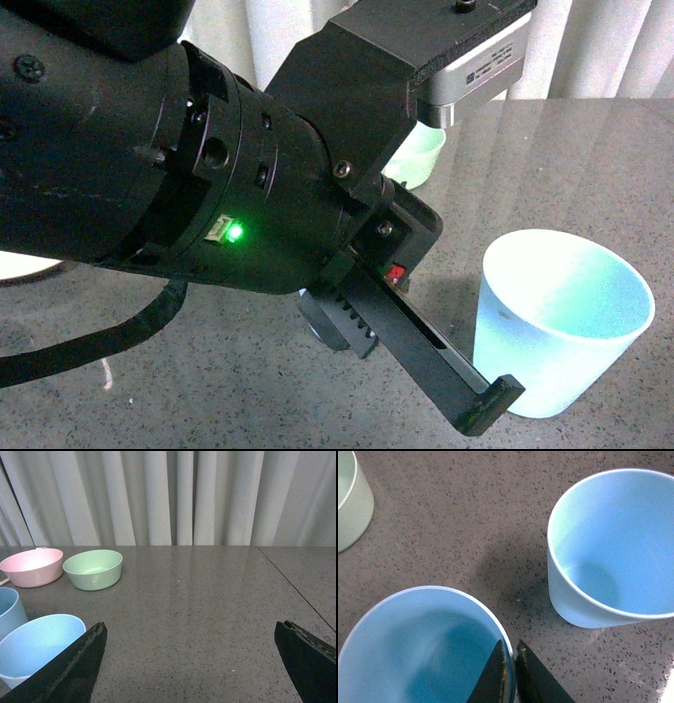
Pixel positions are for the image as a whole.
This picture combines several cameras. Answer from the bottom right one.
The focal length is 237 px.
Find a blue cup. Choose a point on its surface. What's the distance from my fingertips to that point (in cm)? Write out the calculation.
Where the fingertips would meet: pixel (505, 643), depth ≈ 10.2 cm
Blue cup: pixel (414, 655), depth ≈ 15.2 cm
Forward = object depth - fingertip depth = 15.2 - 10.2 = 5.0 cm
Right of the fingertips ≈ -5.4 cm
Down from the fingertips ≈ 1.8 cm
Distance = √(forward² + right² + down²) = √(5.0² + (-5.4)² + 1.8²) = 7.6 cm
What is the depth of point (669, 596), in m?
0.118
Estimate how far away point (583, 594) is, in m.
0.096
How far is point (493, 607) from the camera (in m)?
0.187
